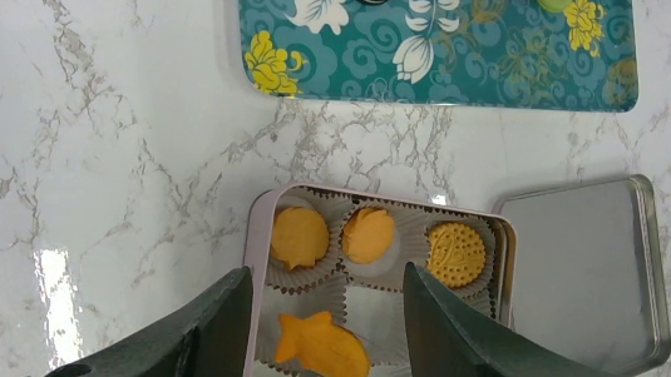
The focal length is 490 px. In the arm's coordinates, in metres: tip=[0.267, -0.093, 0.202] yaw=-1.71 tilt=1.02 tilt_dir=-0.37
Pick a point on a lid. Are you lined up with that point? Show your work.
Lid: at (590, 298)
Going straight down, the gripper lands at: (227, 269)
Gap right in the image ≈ 0.331 m
Gap up in the image ≈ -0.029 m
Image right, in the arm's axes = (cos(yaw), sin(yaw)) = (cos(-1.71), sin(-1.71)) = (-0.139, -0.990)
Image up, in the arm's axes = (-sin(yaw), cos(yaw)) = (0.990, -0.139)
Move = gap right × image right + gap up × image up = 0.331 × (-0.139, -0.990) + (-0.029) × (0.990, -0.139) = (-0.075, -0.324) m
New position = tip + move = (0.267, -0.093) + (-0.075, -0.324) = (0.192, -0.417) m
Length of the move = √((-0.075)² + (-0.324)²) = 0.333 m
Lined up (within 0.02 m)? 0.333 ≥ 0.02, so no
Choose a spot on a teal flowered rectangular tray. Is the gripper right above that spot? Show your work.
Teal flowered rectangular tray: at (455, 39)
Going straight down, the gripper lands at: (227, 269)
Gap right in the image ≈ 0.180 m
Gap up in the image ≈ 0.186 m
Image right, in the arm's axes = (cos(yaw), sin(yaw)) = (cos(-1.71), sin(-1.71)) = (-0.139, -0.990)
Image up, in the arm's axes = (-sin(yaw), cos(yaw)) = (0.990, -0.139)
Move = gap right × image right + gap up × image up = 0.180 × (-0.139, -0.990) + 0.186 × (0.990, -0.139) = (0.159, -0.204) m
New position = tip + move = (0.267, -0.093) + (0.159, -0.204) = (0.426, -0.297) m
Length of the move = √(0.159² + (-0.204)²) = 0.259 m
Lined up (within 0.02 m)? 0.259 ≥ 0.02, so no
